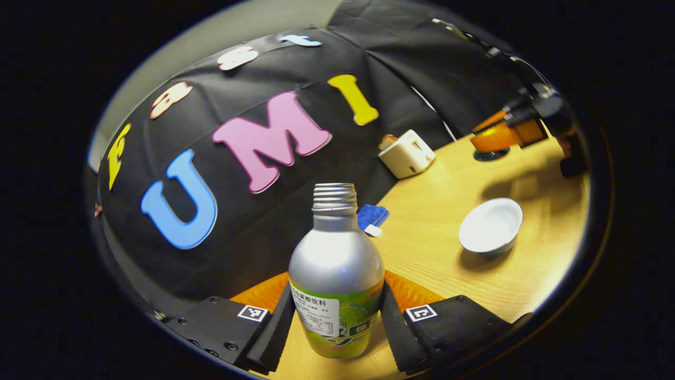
What's farther from the viewpoint: the surface at (237, 219) or the wood-grain table at (437, 221)? Reply in plain English. The more distant is the surface at (237, 219).
What's farther from the viewpoint: the bottle at (336, 275) or the surface at (335, 114)? Reply in plain English. The more distant is the surface at (335, 114).
What's farther from the viewpoint: the surface at (240, 284) or the surface at (344, 291)? Reply in plain English. The more distant is the surface at (240, 284).
What's farther from the viewpoint: the surface at (435, 296) or the surface at (278, 200)? Reply in plain English. The more distant is the surface at (278, 200).
What depth would a depth sensor at the camera report for the surface at (239, 104)? Reply in plain English. About 0.476 m from the camera.
Distance from the bottle at (336, 275) to the wood-grain table at (437, 221)? Reply in plain English. Somewhere around 0.312 m.
How far is the surface at (237, 219) located from the surface at (344, 291)? Reply in plain English. About 0.531 m, straight-line.
Please compute the straight-line distance between the surface at (239, 104) and the surface at (240, 284). Reply in plain English. roughly 0.774 m
